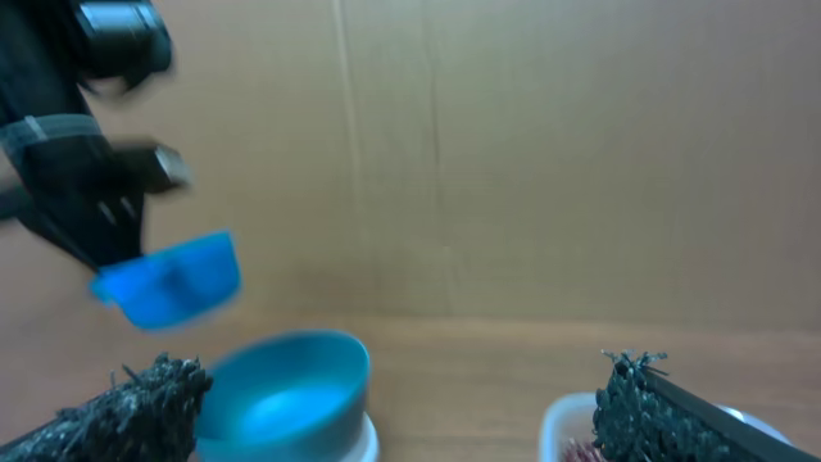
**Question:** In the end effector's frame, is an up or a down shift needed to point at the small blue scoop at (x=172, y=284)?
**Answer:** down

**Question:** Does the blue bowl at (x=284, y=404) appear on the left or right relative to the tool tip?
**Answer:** left

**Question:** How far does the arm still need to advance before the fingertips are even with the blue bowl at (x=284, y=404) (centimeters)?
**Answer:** about 24.1 centimeters

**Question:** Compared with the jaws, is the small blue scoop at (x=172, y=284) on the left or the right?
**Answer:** left

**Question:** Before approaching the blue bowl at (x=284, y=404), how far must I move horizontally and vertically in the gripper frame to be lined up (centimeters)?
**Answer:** left: 12.9 centimeters, down: 27.2 centimeters

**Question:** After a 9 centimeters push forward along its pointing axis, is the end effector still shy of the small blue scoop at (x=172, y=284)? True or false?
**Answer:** true

